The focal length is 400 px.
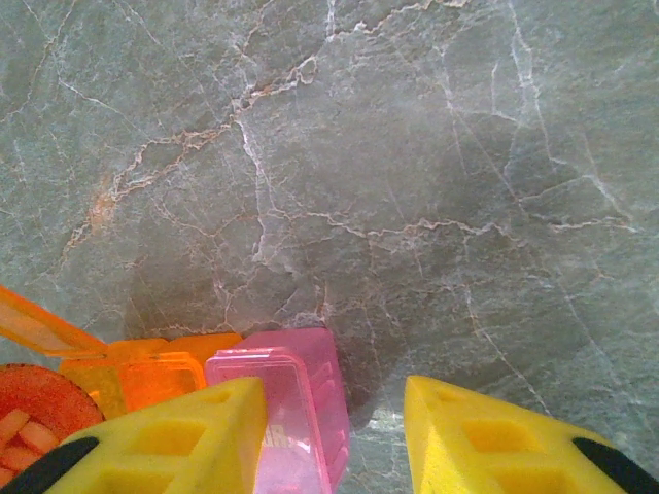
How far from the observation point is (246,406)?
0.077 meters

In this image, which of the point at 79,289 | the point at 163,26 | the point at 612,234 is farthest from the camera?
the point at 79,289

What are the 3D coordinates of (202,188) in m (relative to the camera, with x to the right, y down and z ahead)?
(-0.039, -0.016, 0.119)

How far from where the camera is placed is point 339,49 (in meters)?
0.098

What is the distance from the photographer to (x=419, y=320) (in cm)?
10.1

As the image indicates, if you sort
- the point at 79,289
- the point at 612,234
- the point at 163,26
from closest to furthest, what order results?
the point at 612,234 → the point at 163,26 → the point at 79,289

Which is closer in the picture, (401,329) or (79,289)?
(401,329)

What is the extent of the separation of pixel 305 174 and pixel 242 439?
0.064m

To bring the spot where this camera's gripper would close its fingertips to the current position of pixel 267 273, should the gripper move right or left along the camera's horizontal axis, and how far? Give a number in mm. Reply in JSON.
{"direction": "left", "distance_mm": 19}

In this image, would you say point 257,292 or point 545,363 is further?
point 257,292

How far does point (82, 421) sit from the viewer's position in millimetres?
100

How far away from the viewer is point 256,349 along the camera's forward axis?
0.095 meters

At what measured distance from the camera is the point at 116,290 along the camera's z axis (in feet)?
0.452

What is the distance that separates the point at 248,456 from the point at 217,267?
58mm

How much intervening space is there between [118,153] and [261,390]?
0.090 meters

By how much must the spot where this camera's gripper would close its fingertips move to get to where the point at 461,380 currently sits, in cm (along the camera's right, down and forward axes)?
(3.1, -0.1, 0.6)

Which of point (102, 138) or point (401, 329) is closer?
point (401, 329)

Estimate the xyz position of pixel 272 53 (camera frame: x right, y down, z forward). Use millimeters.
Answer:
(-16, -50, 105)

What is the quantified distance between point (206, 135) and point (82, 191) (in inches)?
2.18

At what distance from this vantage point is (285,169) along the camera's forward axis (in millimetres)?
108

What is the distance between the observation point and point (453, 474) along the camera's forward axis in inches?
2.34

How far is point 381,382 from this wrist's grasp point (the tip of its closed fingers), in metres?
0.018

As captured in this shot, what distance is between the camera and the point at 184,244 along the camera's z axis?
0.124m

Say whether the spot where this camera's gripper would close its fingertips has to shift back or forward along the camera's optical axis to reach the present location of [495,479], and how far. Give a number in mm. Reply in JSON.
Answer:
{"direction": "back", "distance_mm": 39}

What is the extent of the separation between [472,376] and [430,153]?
0.055 meters

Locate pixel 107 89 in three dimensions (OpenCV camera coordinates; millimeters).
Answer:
(-72, -49, 127)

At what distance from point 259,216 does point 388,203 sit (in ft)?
0.121
